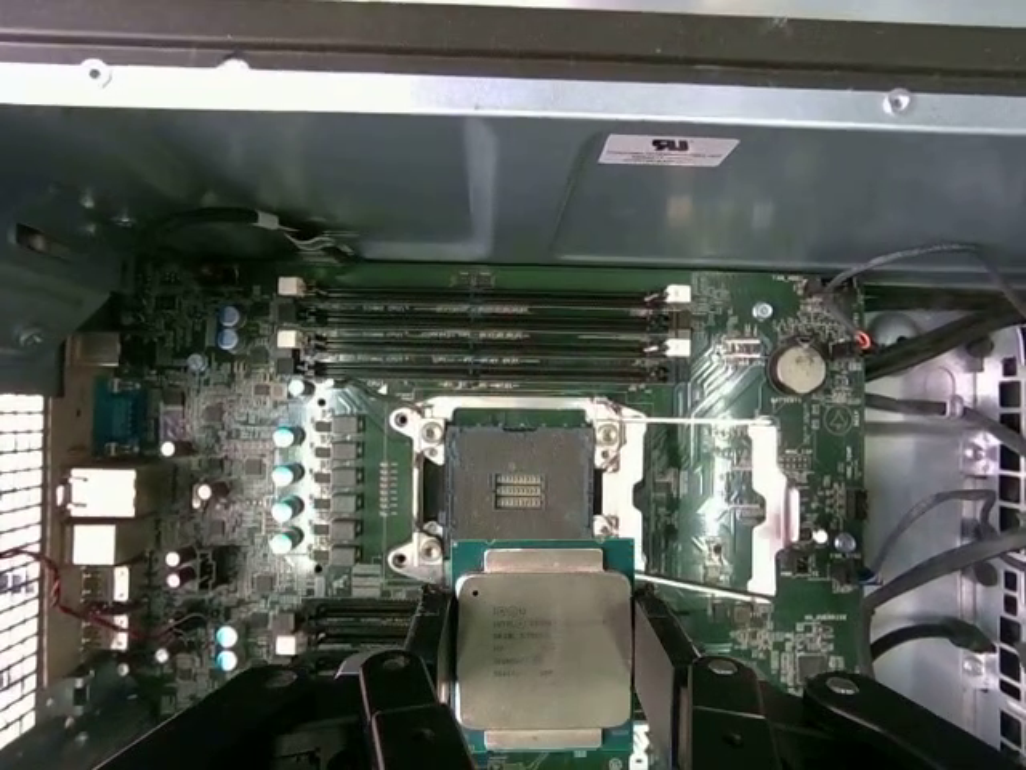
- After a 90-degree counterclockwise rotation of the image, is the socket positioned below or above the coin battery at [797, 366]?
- Below.
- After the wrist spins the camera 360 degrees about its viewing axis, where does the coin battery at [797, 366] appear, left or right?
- Right.
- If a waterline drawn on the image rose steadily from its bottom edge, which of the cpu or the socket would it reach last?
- The socket.
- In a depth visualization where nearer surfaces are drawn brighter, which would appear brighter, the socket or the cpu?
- The cpu.
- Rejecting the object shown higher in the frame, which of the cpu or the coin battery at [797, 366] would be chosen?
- The cpu.
